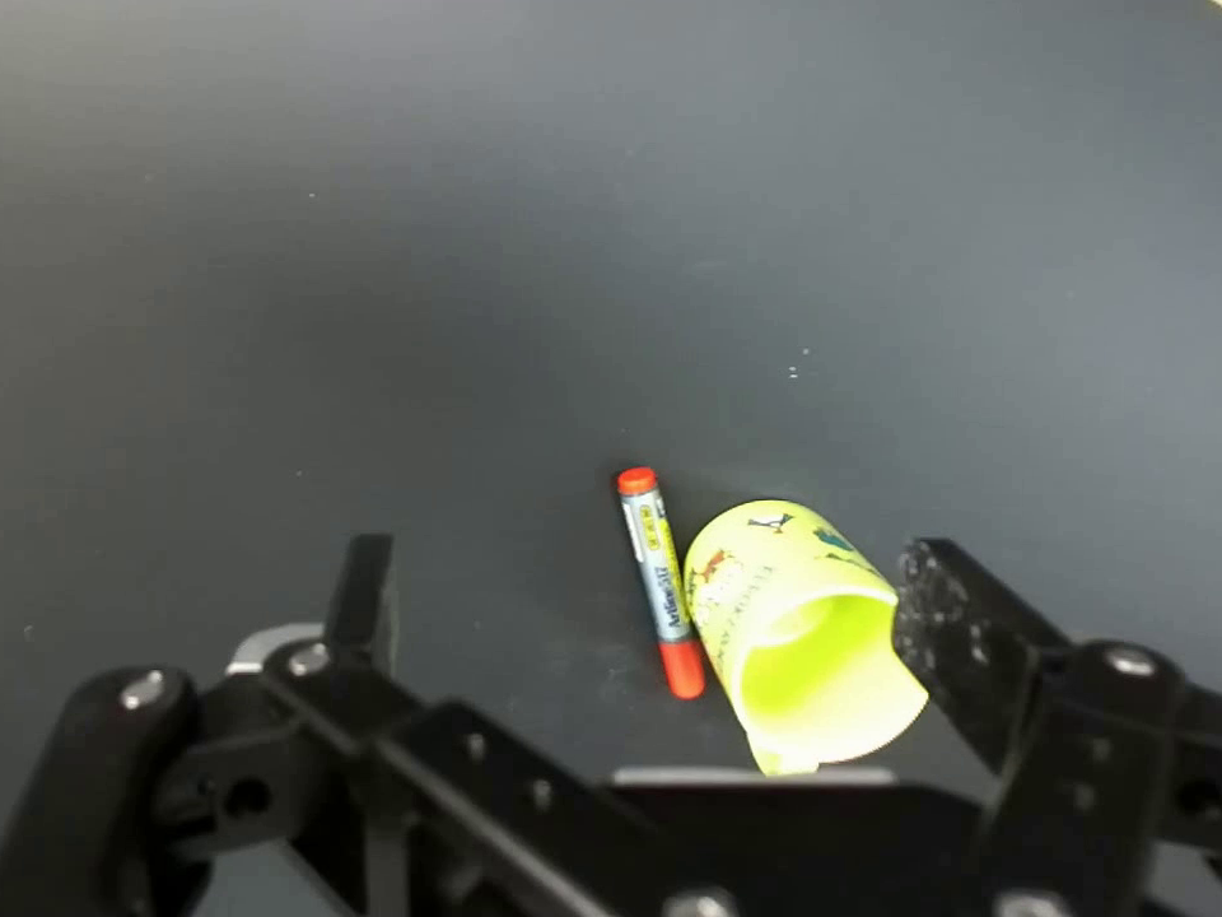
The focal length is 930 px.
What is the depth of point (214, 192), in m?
0.409
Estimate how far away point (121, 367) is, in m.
0.435
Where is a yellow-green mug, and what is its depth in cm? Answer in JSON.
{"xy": [792, 603], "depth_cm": 38.1}
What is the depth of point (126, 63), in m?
0.390
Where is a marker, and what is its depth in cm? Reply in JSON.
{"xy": [639, 485], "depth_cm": 44.5}
